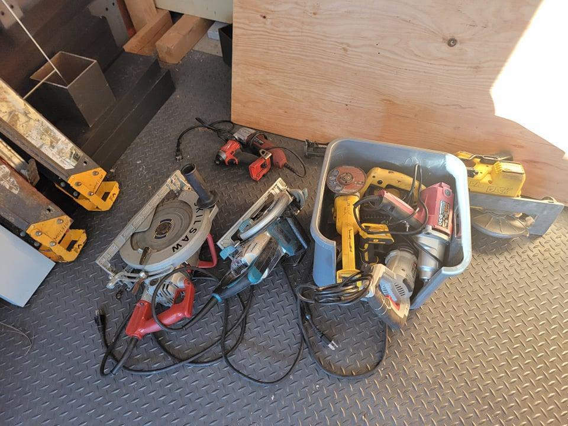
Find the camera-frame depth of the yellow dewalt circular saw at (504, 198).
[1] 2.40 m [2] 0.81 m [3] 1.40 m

3

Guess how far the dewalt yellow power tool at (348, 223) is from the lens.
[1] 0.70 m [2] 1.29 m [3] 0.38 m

2

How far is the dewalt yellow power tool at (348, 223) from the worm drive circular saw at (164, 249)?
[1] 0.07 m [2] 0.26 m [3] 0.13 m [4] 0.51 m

4

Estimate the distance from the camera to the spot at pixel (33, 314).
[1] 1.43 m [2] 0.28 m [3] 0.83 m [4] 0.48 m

1

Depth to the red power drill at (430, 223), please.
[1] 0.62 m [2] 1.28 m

2

